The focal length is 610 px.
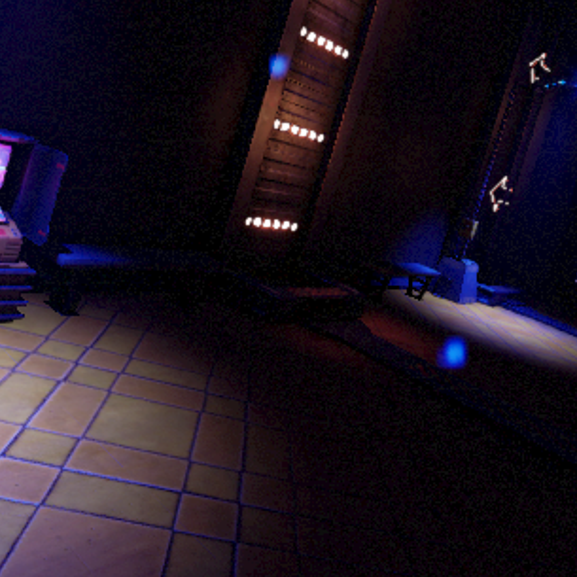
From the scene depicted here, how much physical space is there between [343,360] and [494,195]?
1108 cm

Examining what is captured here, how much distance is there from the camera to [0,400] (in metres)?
5.59

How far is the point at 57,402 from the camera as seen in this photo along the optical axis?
19.0 feet

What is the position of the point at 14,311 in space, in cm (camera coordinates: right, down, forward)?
(-292, 17, 705)

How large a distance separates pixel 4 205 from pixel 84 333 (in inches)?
66.7

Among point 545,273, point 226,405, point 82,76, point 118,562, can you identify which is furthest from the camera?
point 545,273

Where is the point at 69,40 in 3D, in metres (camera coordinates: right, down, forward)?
(-2.73, -3.14, 7.52)

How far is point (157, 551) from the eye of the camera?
437 centimetres

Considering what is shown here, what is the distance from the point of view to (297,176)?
11.1m

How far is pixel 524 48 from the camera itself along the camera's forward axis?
1583 centimetres

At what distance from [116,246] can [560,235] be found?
22.2 meters

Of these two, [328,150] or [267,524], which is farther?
[328,150]

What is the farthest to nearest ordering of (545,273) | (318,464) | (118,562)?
(545,273) → (318,464) → (118,562)

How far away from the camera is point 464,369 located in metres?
9.93

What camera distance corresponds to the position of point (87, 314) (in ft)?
25.9

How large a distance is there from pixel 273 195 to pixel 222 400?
5080 mm

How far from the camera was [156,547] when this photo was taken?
173 inches

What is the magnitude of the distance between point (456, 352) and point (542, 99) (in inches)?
414

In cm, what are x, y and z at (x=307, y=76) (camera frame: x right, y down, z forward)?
(35, -379, 1032)

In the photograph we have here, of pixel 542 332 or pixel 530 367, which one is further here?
pixel 542 332

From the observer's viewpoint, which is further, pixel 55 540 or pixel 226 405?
pixel 226 405

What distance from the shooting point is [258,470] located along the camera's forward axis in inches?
219

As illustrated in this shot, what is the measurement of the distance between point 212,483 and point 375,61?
9.29 meters
